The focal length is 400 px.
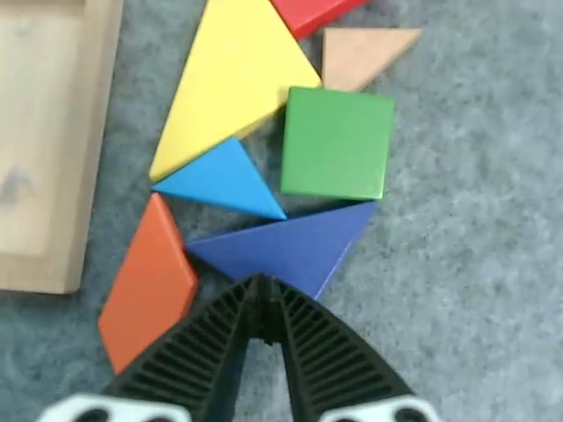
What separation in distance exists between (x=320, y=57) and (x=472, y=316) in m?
0.106

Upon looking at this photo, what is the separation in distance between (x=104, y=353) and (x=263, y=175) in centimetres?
8.2

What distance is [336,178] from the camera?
0.427 ft

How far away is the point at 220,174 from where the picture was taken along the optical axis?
0.134 meters

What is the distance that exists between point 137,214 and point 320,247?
0.219 feet

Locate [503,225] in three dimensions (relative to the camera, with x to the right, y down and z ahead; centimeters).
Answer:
(7.2, 0.5, 13.6)

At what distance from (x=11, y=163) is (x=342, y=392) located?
0.141 m

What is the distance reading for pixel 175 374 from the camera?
82 mm

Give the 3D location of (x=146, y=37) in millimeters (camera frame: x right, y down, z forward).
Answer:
(-56, -67, 153)

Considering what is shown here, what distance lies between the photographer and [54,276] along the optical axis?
13.2cm

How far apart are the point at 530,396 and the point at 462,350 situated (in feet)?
0.084

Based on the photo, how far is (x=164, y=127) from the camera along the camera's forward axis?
0.146 meters

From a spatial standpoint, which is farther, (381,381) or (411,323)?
(411,323)

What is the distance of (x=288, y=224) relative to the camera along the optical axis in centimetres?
12.9

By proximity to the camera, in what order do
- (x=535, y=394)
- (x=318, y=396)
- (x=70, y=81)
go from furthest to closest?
(x=70, y=81) → (x=535, y=394) → (x=318, y=396)

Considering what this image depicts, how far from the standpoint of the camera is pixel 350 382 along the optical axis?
0.082m

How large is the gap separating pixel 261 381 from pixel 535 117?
0.432 ft

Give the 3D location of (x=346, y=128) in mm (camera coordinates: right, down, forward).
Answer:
(18, -27, 129)

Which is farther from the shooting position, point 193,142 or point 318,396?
point 193,142

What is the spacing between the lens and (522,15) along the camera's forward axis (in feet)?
0.484

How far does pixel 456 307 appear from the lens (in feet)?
0.436

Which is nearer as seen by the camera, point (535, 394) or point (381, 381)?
point (381, 381)

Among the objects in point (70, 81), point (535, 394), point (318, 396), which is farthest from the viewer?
point (70, 81)
